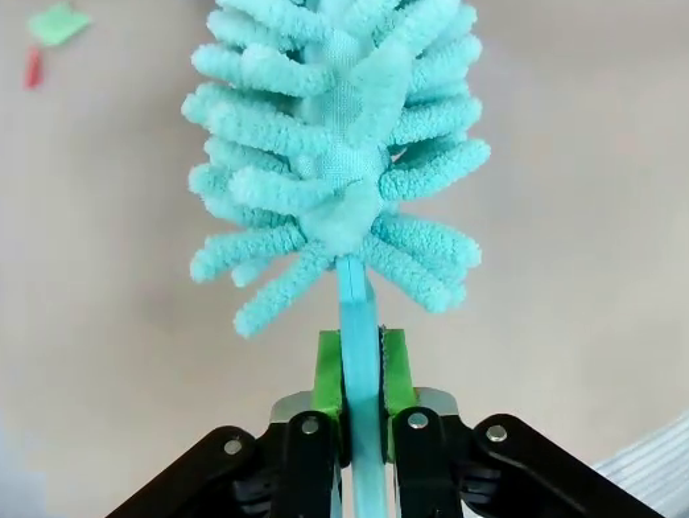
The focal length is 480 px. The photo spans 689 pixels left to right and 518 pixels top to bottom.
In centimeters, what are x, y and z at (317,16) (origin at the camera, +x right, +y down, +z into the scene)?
(-0.6, -5.4, 9.7)

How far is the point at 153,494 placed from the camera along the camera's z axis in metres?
0.087

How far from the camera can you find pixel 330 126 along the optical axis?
10.4cm

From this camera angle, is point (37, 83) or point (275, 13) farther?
point (37, 83)

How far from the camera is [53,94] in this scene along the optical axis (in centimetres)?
20.2

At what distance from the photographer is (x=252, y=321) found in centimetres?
12.9

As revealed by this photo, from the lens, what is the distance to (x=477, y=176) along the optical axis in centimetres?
25.7

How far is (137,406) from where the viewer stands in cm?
25.9

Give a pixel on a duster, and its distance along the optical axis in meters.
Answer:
[338,120], 0.104 meters

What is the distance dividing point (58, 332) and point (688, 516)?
104.7cm

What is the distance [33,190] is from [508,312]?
0.285 meters

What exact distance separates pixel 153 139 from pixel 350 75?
0.510 feet

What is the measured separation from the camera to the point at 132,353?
0.249 meters

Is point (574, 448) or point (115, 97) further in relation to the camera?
point (574, 448)

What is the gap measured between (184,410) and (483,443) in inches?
8.46

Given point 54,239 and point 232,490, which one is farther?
point 54,239

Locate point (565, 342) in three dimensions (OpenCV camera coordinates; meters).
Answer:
(0.152, 0.059, 0.304)

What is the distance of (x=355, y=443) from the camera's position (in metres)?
0.122
